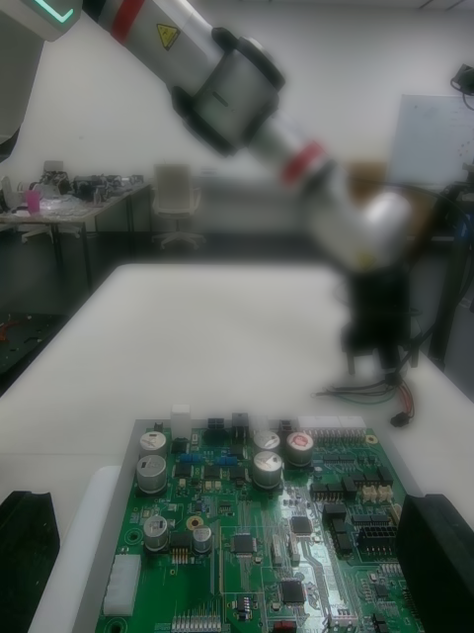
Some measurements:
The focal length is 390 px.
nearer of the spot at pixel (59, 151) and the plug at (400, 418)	The plug at (400, 418)
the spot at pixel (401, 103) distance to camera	4.25 m
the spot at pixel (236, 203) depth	5.31 m
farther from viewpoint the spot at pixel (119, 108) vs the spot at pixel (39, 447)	The spot at pixel (119, 108)
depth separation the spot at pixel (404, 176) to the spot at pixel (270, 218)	0.86 m
